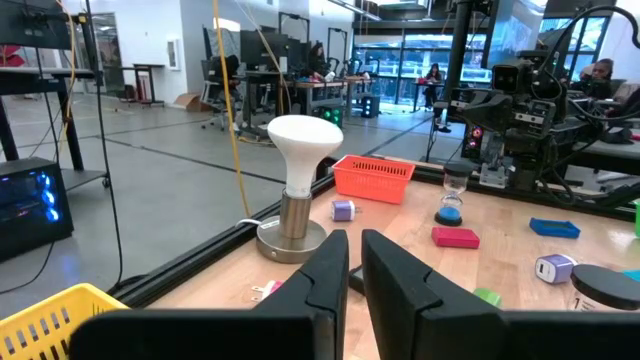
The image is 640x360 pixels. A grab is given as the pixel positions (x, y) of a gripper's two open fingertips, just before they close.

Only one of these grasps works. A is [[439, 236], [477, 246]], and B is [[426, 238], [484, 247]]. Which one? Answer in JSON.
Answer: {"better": "B", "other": "finger_hits_object"}

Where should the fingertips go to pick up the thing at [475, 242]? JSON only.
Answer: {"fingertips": [[426, 238], [481, 242]]}

